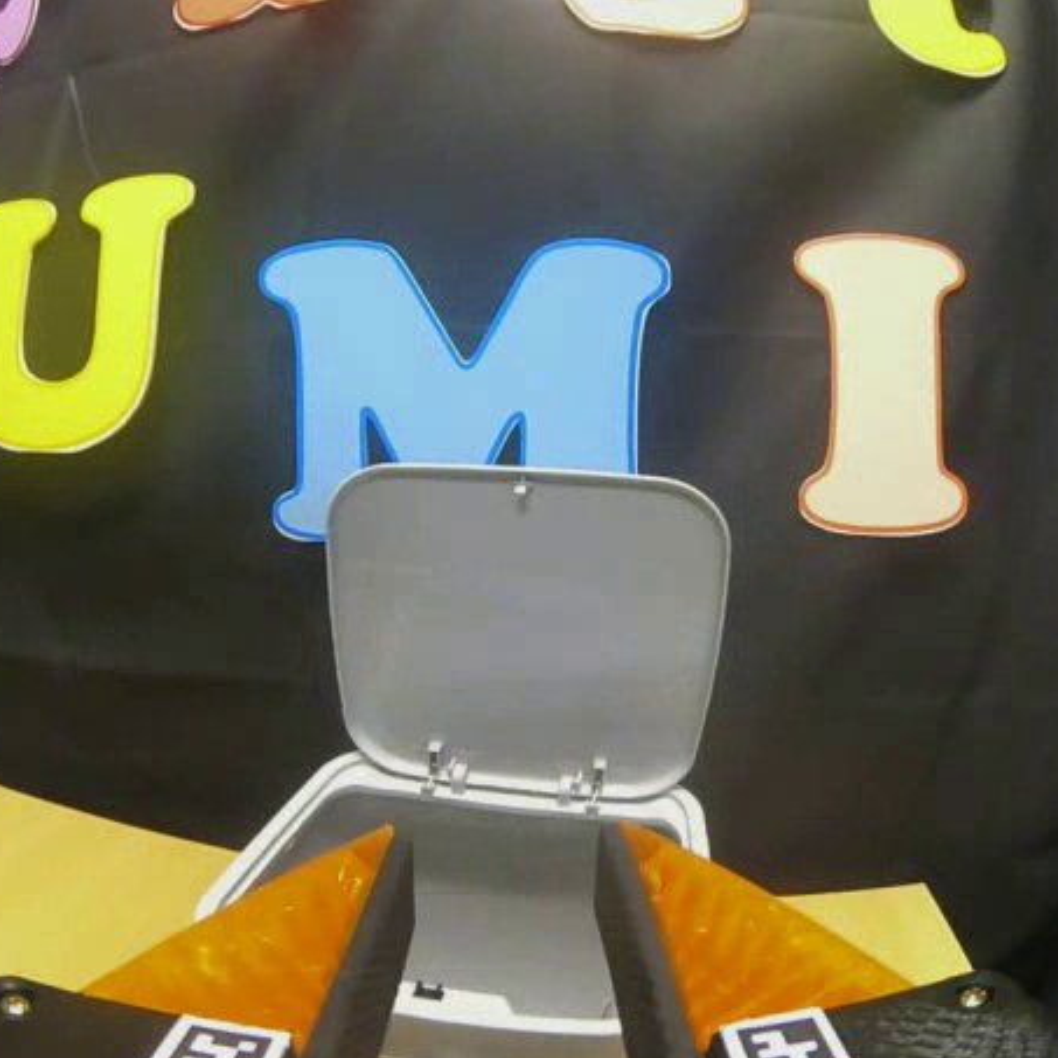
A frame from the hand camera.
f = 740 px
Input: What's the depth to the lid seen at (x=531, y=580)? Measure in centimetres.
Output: Approximately 35.6 cm.
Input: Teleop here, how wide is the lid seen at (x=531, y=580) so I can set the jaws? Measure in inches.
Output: Approximately 7.8 in.
